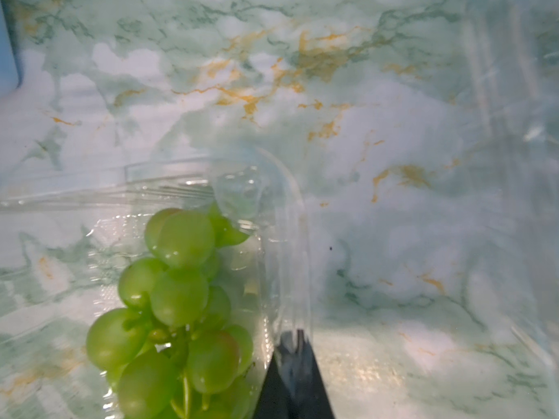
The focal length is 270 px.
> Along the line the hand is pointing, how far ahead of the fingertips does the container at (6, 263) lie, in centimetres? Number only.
5.2
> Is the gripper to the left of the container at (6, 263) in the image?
no
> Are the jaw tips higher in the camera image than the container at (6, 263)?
no
